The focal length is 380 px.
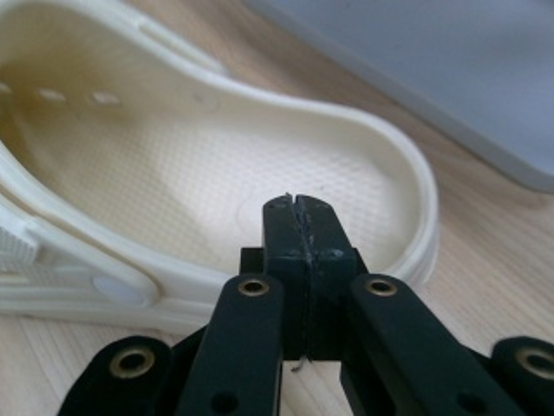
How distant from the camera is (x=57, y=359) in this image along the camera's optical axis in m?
0.154

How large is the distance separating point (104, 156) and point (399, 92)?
157 mm

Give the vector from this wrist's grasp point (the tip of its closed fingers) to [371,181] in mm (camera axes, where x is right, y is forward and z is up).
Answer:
(36, 54, 18)

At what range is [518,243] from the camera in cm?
16.3

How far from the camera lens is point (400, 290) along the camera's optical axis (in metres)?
0.073

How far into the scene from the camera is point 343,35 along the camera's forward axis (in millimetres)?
220

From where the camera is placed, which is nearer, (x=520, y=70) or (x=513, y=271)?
(x=513, y=271)

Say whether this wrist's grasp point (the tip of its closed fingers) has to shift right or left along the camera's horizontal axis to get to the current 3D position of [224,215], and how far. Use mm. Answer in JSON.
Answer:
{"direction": "left", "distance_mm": 29}

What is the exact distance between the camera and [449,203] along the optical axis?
0.174 metres

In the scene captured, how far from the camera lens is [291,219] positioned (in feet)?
0.312

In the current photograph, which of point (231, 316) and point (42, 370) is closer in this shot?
point (231, 316)

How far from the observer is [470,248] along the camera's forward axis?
16.4 cm

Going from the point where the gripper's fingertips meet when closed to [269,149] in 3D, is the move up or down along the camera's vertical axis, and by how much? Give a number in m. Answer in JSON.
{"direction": "up", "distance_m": 0.034}

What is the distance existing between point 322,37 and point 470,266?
148mm

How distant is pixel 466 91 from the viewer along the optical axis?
192mm

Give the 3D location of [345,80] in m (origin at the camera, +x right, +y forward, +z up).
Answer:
(0.039, 0.215, 0.072)

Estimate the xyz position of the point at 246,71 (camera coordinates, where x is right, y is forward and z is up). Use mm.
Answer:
(-18, 224, 81)

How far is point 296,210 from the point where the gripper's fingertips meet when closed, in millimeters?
12

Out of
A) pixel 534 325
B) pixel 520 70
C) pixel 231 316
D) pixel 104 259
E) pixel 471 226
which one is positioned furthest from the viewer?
pixel 520 70

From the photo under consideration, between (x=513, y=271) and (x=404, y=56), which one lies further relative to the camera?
(x=404, y=56)

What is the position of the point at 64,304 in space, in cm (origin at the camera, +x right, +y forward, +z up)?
(-8.7, 15.1, -3.9)

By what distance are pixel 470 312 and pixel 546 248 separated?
0.045 m

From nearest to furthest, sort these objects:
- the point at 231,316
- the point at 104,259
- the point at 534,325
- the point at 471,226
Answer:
the point at 231,316
the point at 104,259
the point at 534,325
the point at 471,226

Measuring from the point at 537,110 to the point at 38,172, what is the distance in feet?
0.812

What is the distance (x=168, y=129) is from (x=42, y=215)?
0.095m

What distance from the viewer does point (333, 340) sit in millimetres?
80
